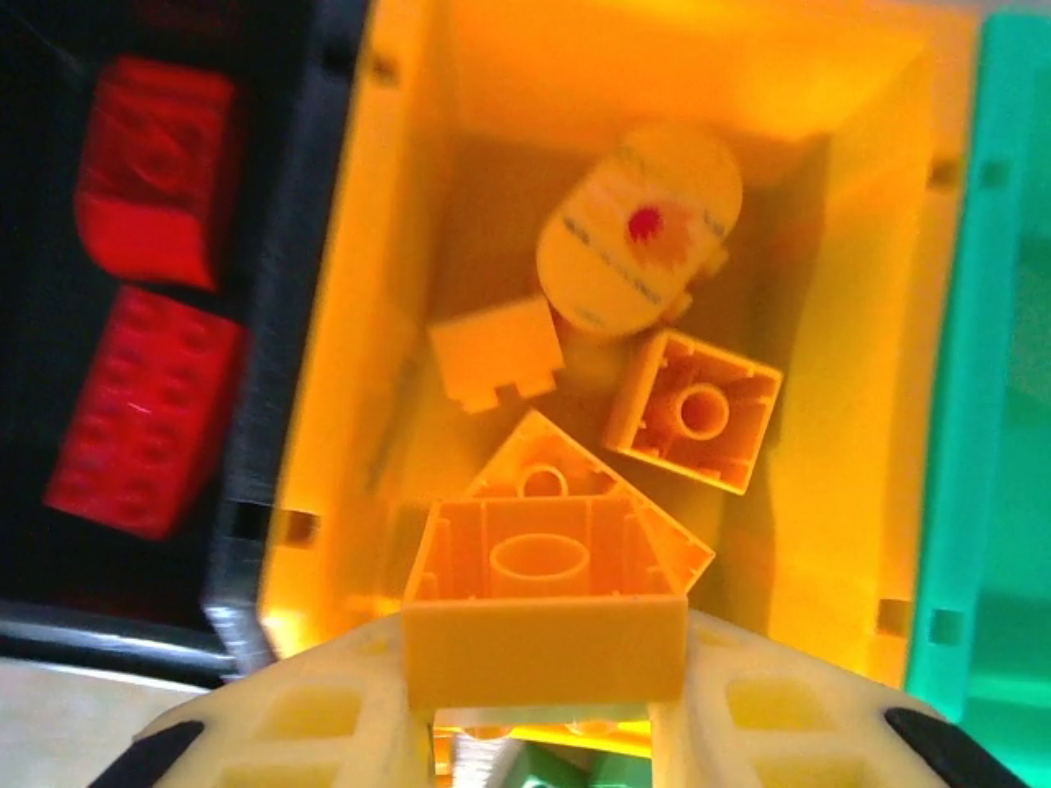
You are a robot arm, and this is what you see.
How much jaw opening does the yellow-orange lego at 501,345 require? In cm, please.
2.0 cm.
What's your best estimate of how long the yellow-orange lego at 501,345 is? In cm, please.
3.1 cm.
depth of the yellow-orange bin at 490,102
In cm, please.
17.2 cm.
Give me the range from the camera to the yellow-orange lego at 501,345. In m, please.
0.165 m.
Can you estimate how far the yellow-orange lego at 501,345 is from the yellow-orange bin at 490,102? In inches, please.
2.6 in.
